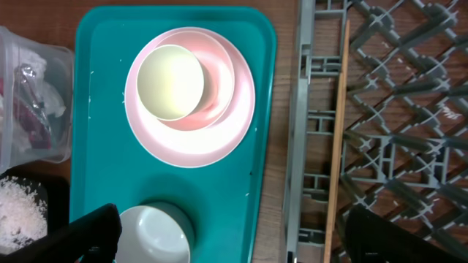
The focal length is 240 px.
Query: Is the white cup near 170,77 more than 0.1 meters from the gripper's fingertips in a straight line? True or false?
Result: true
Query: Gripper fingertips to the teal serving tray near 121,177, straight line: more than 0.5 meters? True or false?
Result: false
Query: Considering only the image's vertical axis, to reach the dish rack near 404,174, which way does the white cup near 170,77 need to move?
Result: down
